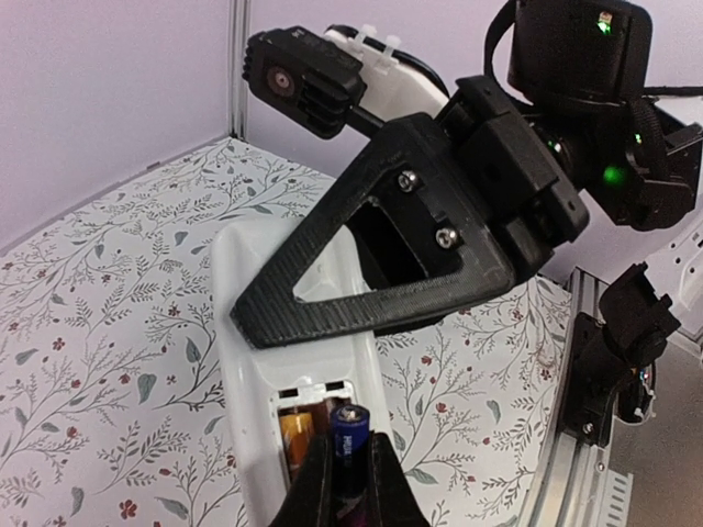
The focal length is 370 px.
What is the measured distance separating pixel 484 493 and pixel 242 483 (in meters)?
0.279

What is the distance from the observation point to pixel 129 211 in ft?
1.650

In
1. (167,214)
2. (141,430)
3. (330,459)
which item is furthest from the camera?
(167,214)

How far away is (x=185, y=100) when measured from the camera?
2.080 ft

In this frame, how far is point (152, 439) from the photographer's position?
27.2 cm

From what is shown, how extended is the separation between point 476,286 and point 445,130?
0.183 ft

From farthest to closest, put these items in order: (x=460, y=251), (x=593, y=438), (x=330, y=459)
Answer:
(x=593, y=438)
(x=460, y=251)
(x=330, y=459)

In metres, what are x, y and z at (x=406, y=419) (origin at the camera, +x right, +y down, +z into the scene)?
(0.055, 0.152, 0.327)

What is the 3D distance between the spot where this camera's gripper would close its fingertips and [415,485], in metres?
0.240

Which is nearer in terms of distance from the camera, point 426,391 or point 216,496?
point 216,496

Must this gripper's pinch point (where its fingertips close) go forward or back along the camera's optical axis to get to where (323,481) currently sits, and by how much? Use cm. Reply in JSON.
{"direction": "back", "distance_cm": 2.3}

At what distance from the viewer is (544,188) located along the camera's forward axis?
0.101m

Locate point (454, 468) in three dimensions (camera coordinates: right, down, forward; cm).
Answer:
(9.5, 18.9, 29.2)

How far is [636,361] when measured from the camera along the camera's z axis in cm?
28.7

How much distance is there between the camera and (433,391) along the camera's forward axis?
355mm

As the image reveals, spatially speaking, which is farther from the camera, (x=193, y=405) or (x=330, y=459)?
(x=193, y=405)

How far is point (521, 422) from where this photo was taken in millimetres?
333

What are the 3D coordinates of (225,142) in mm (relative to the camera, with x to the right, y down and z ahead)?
(-248, -234, 706)

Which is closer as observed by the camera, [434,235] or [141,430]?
[434,235]

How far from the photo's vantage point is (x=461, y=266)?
4.19 inches

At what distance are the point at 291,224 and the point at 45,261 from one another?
19.18 inches

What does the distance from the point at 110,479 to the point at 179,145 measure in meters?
0.615

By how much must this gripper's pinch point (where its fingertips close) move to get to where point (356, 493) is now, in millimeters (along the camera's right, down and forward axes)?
(2, 8, -8)

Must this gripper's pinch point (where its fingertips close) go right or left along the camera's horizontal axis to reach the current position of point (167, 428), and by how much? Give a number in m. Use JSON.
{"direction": "left", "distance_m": 0.161}

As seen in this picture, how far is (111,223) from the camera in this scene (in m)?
0.477

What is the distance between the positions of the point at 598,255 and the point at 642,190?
0.459 m

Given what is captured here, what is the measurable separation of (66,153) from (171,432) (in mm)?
471
